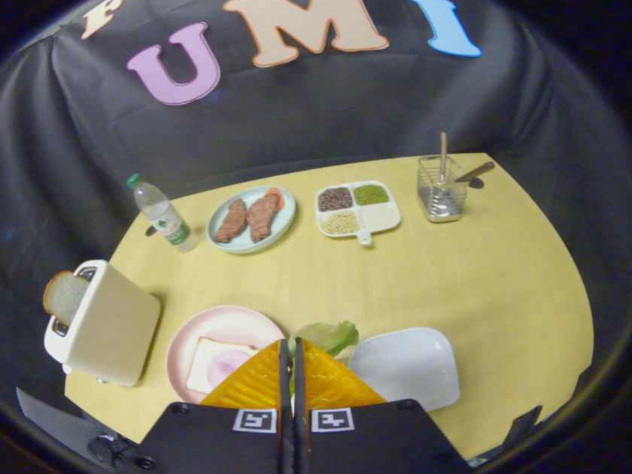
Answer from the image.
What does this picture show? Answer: It shows a yellow table set with a toaster, a bottle and several dishes of food, with your gripper reaching in from the bottom edge.
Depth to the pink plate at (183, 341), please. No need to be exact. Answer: roughly 0.33 m
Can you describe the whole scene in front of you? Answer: A light yellow table stands before a dark cloth backdrop with large colored letters on it. On the table are a cream toaster holding bread, a bottle with a green cap, a pale blue plate of what looks like meat, a divided white dish, a wire basket with utensils, a pink plate with a slice of bread, and an empty white dish. Your orange gripper fingers are near something leafy and green at the front of the table.
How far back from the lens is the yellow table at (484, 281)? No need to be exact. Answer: roughly 0.33 m
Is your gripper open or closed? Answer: Your gripper looks closed, or very nearly so.
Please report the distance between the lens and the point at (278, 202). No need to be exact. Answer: roughly 0.55 m
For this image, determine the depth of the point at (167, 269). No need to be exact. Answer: roughly 0.49 m
